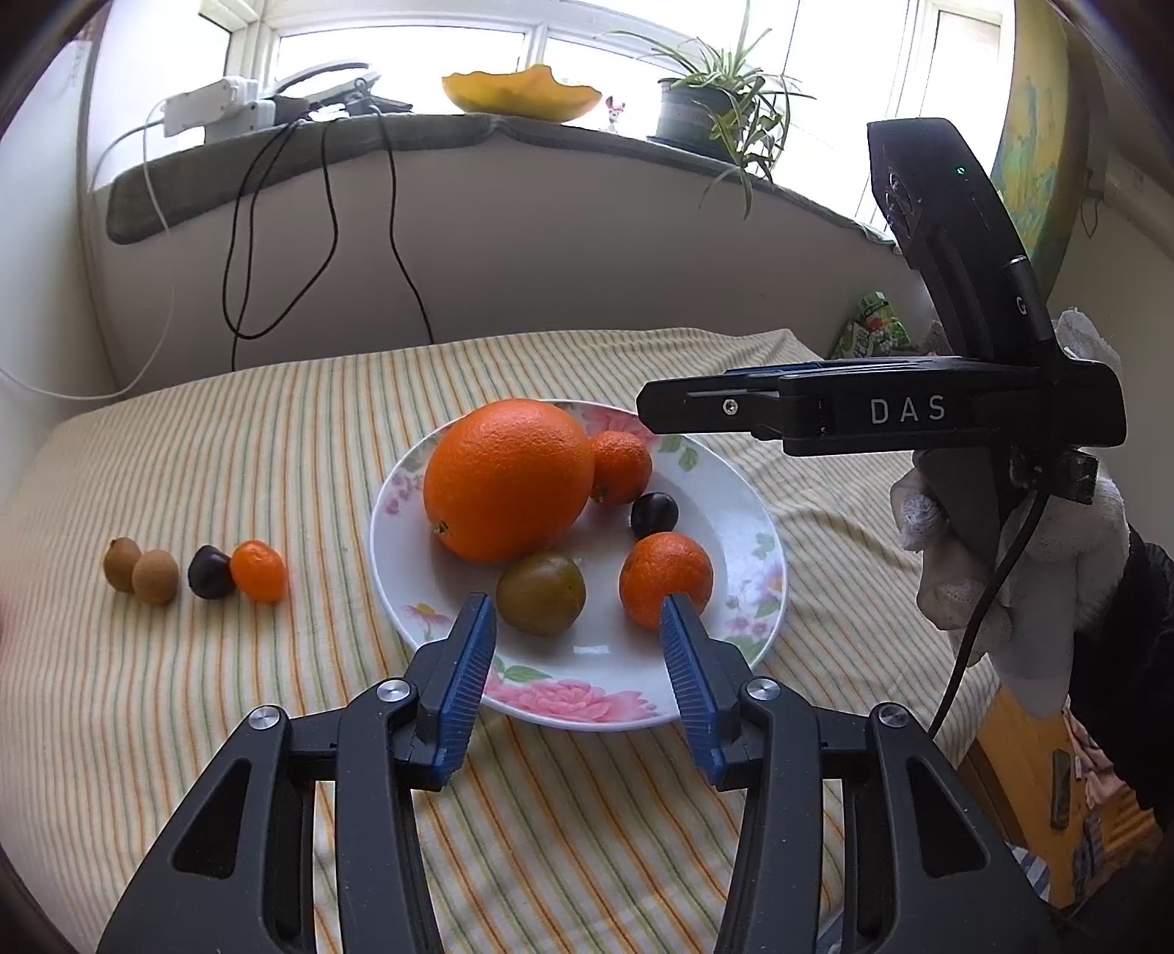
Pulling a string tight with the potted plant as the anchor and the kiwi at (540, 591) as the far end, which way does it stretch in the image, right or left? Left
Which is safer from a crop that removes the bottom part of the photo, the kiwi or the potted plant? The potted plant
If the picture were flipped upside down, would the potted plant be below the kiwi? Yes
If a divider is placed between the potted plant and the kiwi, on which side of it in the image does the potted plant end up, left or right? Right
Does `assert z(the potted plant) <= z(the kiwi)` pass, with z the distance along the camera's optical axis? No
